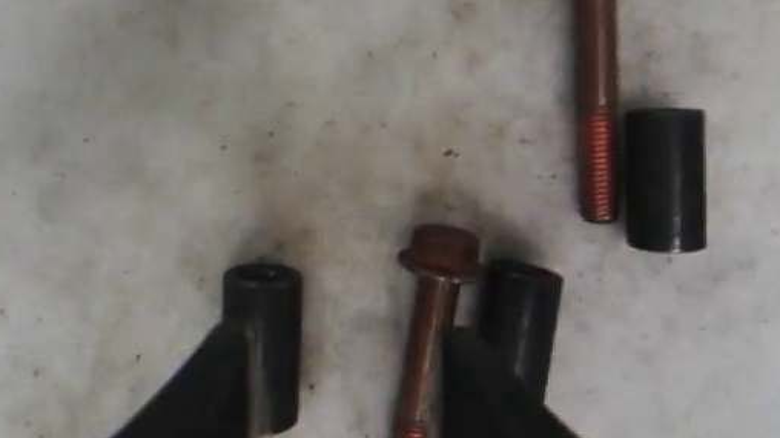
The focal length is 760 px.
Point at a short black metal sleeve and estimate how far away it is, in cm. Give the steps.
Location: (261, 294)
Edges: (262, 263), (262, 431)
Apparent size = 431 - 263 = 168 px
True size ≈ 3.6 cm
Depth = focal length * true size / apparent size = 760 * 3.6 / 168 = 16.3 cm
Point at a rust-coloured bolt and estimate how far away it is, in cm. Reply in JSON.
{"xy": [442, 252], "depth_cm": 16.9}
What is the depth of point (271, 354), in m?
0.161
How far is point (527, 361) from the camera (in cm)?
17.5
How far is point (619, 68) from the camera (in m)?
0.189
